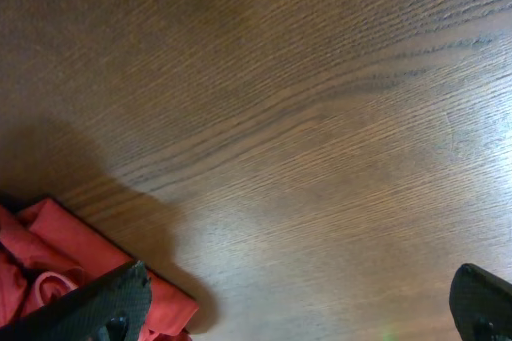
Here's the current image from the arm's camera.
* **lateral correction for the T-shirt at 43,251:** Left
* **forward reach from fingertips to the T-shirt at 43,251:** 0.138 m
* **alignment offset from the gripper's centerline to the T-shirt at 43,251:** 0.214 m to the left, 0.109 m down
